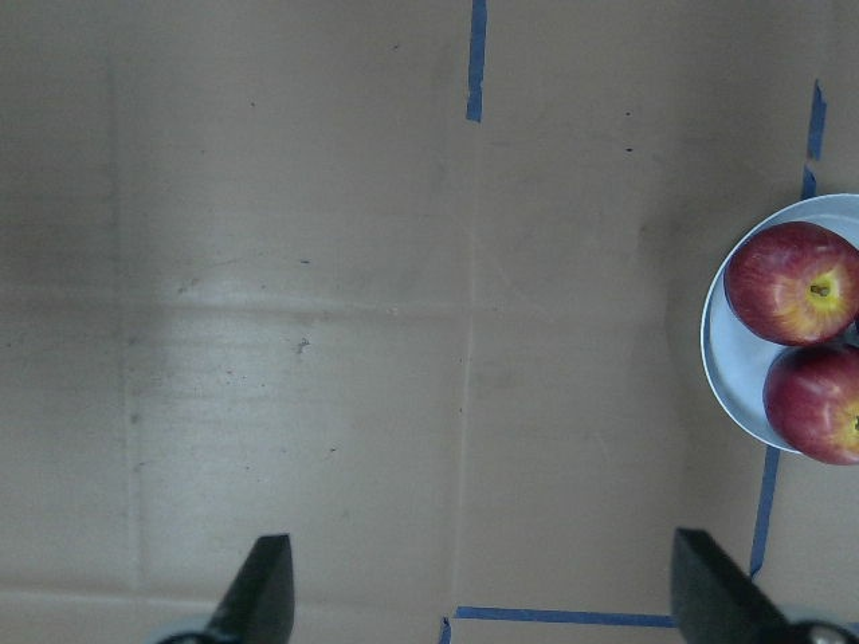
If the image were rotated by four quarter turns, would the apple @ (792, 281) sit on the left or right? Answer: right
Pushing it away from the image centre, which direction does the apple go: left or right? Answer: right
